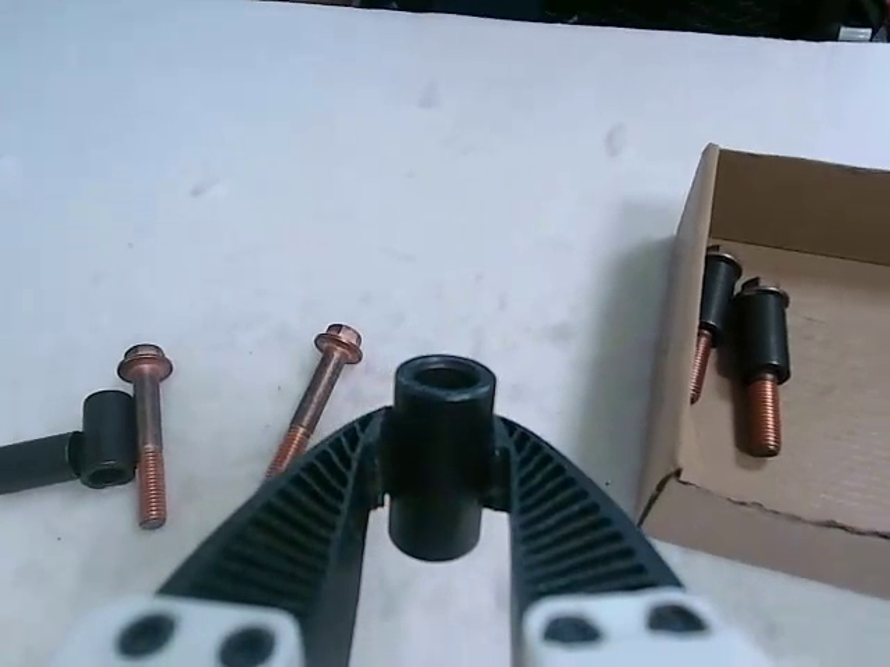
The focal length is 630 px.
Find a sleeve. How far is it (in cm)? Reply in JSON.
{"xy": [442, 403], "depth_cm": 11.5}
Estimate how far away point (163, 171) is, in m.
0.36
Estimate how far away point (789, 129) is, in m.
0.35
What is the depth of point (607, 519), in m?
0.10
